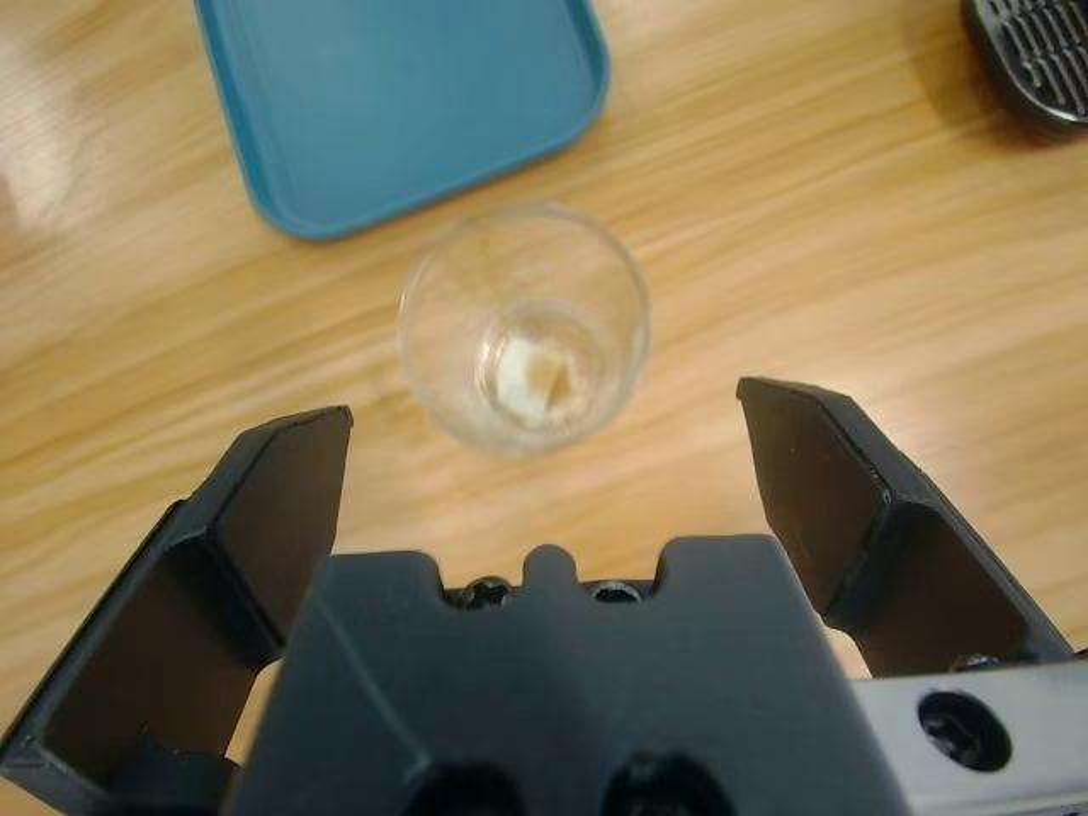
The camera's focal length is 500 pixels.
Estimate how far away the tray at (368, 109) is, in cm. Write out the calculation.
Physical size ≈ 17.1 cm
Edges: (228, 119), (594, 119)
Size in the image = 594 - 228 = 366 px
Depth = focal length * physical size / size in the image = 500 * 17.1 / 366 = 23.4 cm
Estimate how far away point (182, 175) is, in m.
0.24
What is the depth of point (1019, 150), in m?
0.20
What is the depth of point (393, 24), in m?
0.23
